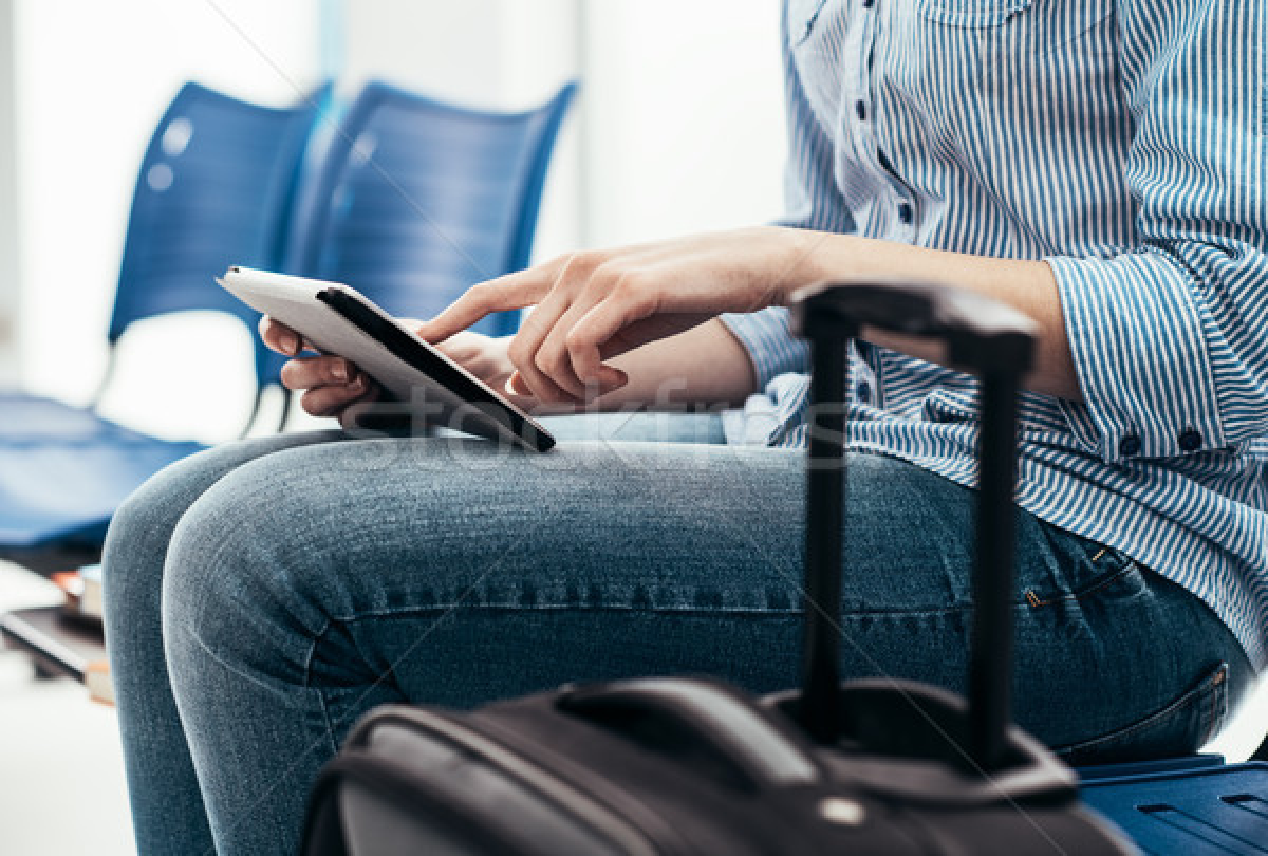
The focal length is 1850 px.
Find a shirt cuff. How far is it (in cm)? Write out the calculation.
Pixel: (1138, 358)
Endpoints: (1106, 258), (1167, 455)
Apparent size = sqrt((1167 - 1106)^2 + (455 - 258)^2) = 206 px
Real size ≈ 10.2 cm
Depth = focal length * real size / apparent size = 1850 * 10.2 / 206 = 91.6 cm
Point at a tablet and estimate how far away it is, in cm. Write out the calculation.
Pixel: (385, 356)
Endpoints: (233, 267), (546, 449)
Apparent size = sqrt((546 - 233)^2 + (449 - 267)^2) = 362 px
Real size ≈ 19.2 cm
Depth = focal length * real size / apparent size = 1850 * 19.2 / 362 = 98.1 cm
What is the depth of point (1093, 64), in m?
0.98
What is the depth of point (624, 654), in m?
0.90
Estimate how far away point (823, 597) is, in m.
0.70
